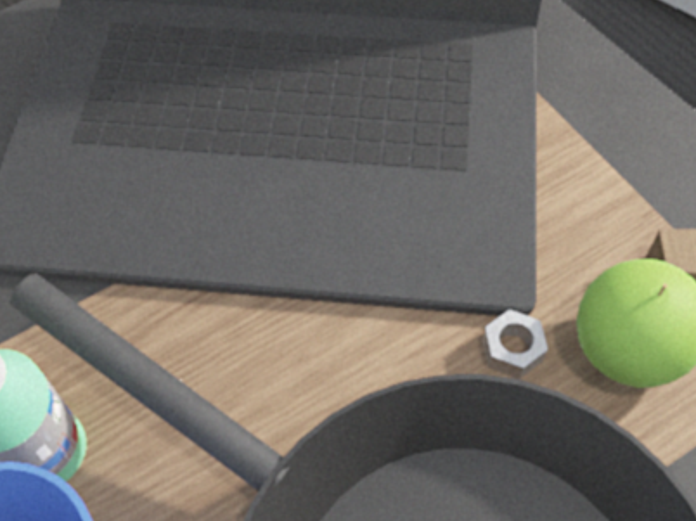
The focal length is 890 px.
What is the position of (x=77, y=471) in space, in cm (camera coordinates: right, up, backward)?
(-15.1, -11.8, -49.3)

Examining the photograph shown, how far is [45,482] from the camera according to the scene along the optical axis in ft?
1.246

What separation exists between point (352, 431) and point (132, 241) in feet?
0.633

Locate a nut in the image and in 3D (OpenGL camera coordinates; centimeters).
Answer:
[518, 329], at (10.0, -4.1, -52.4)

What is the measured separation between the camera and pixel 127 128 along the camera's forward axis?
0.603 m

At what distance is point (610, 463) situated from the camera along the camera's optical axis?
1.516 feet

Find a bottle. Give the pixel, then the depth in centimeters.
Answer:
(4, 409), 41.5 centimeters

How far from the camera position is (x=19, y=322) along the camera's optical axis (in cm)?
54.2

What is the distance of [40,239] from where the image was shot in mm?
559

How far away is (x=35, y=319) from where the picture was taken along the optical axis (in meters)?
0.468

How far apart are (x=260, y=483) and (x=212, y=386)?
8.9cm

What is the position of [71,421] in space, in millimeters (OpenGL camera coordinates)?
(-149, -87, -479)

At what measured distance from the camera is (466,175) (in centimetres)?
57.9

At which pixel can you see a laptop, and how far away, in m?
(284, 82), 0.622 m

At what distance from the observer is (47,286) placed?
0.473 meters

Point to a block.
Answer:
[688, 253]

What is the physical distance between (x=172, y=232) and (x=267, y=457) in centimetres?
17.6
